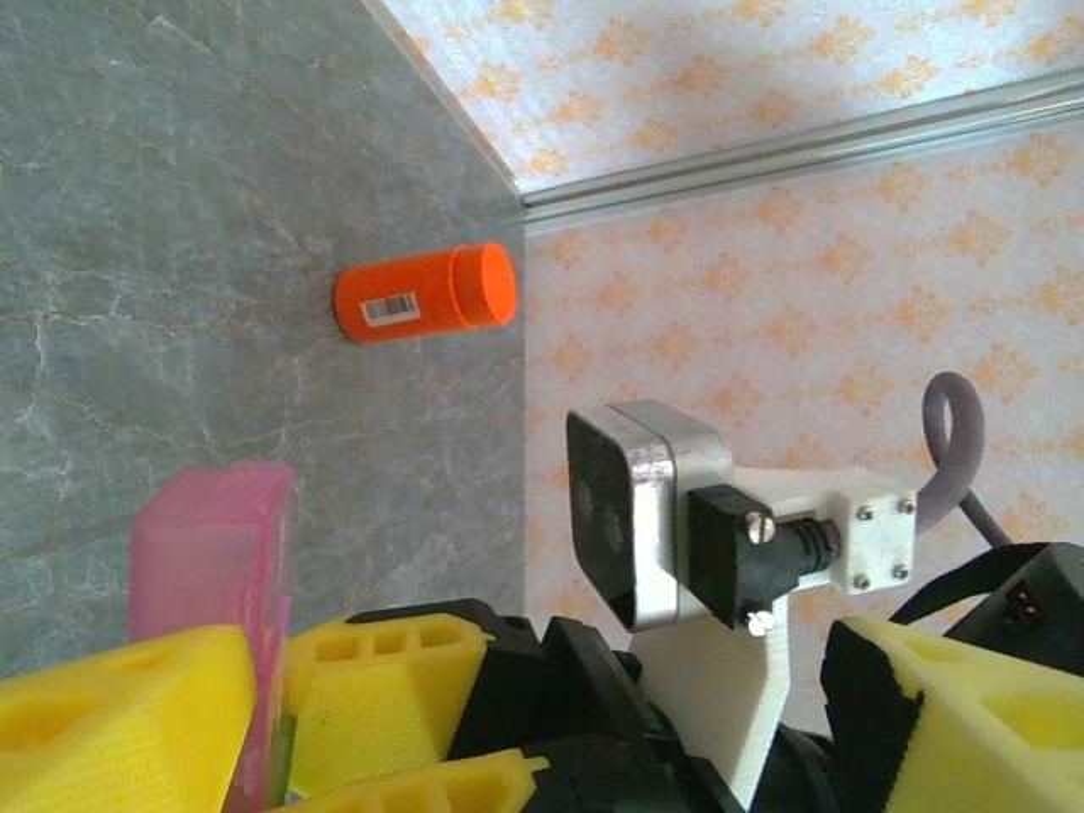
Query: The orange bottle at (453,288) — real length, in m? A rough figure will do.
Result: My estimate is 0.12 meters.
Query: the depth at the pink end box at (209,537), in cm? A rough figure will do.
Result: Approximately 10 centimeters.
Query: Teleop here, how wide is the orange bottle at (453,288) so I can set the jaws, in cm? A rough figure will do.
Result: Close to 5 centimeters.
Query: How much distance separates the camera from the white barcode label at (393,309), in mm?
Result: The white barcode label at (393,309) sits about 417 millimeters away.
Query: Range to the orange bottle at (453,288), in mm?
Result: 401 millimeters or so.
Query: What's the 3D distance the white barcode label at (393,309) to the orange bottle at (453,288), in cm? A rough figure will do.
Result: About 4 centimeters, straight-line.
